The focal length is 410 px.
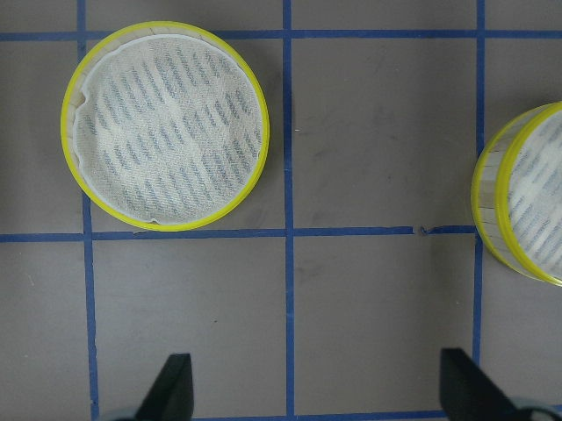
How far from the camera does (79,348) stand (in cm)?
49.7

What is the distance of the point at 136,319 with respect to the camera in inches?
19.58

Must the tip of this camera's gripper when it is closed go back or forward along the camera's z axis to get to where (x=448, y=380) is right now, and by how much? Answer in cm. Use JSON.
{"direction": "back", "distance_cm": 2.2}

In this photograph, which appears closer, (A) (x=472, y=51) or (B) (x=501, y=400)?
(B) (x=501, y=400)

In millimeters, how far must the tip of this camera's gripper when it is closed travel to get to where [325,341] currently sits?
367

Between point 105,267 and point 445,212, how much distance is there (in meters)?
0.423

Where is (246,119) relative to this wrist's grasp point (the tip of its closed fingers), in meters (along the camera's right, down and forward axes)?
(-0.056, -0.160, 0.300)

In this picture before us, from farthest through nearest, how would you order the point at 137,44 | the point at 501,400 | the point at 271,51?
1. the point at 271,51
2. the point at 137,44
3. the point at 501,400

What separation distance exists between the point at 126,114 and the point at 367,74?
0.931 ft

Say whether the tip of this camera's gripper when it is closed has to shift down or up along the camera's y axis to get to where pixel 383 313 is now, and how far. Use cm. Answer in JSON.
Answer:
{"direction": "down", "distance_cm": 7.3}

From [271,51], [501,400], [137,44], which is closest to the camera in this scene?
[501,400]

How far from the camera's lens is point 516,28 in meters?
0.493

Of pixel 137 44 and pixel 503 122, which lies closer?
pixel 137 44

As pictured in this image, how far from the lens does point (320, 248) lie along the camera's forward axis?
50.1 cm

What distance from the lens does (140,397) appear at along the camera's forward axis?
50.4 centimetres

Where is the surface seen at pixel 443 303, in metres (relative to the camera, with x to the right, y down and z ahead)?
(0.198, 0.121, 0.512)

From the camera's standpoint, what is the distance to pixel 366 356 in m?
0.512

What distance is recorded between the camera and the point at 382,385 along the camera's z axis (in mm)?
515

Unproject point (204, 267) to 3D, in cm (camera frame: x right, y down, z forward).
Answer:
(-10.0, 7.4, 49.6)

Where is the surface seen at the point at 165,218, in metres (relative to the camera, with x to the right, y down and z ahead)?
(-0.135, 0.012, 0.455)

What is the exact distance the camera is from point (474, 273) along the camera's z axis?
1.679 ft

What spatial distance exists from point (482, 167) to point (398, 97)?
0.431ft

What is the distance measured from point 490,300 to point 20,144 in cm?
60.5

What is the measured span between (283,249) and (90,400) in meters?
0.304

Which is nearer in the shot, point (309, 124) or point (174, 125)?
point (174, 125)

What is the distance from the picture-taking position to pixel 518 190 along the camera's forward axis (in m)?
0.483

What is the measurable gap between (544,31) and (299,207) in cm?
37.2
